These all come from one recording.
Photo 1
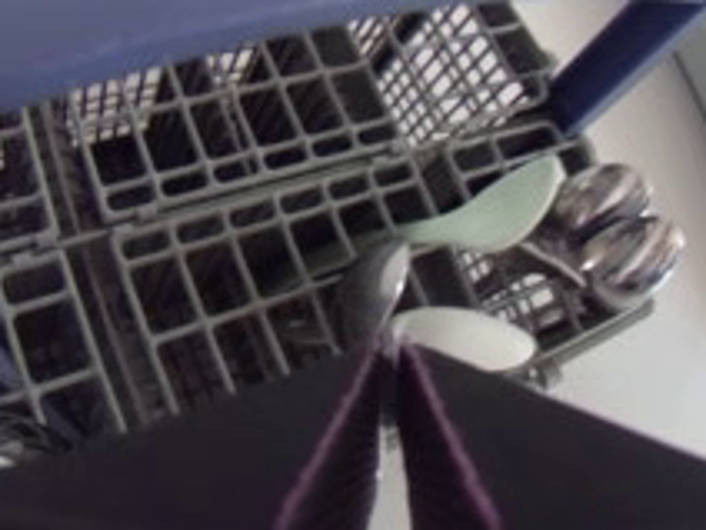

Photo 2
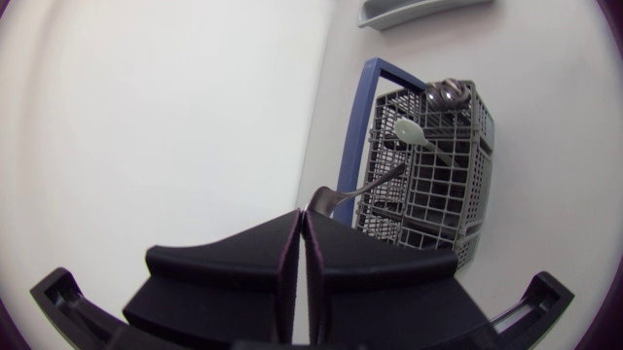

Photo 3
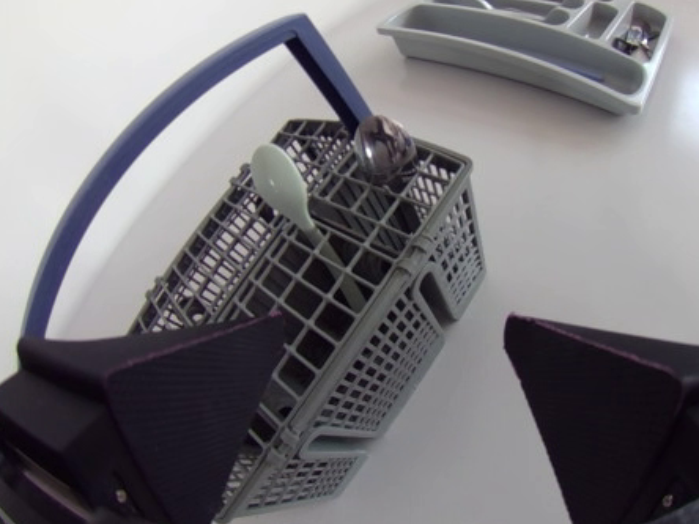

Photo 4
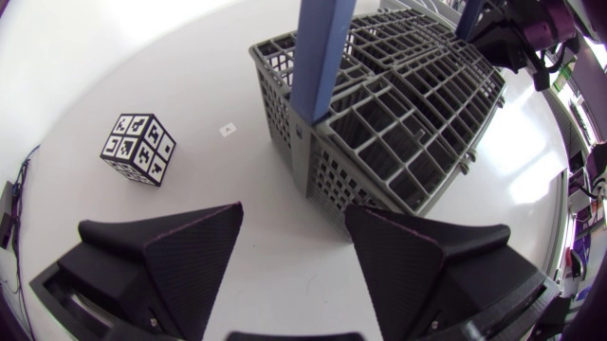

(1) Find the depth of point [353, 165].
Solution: Around 0.100 m
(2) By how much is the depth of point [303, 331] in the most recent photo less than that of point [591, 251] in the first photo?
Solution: 0.068 m
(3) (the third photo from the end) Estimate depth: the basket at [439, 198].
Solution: Around 0.189 m
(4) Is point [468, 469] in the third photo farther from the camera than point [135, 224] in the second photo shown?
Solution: Nope
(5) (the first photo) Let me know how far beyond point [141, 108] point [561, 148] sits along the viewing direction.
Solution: Around 0.046 m
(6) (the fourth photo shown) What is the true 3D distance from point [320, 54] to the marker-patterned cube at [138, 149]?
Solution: Around 0.192 m
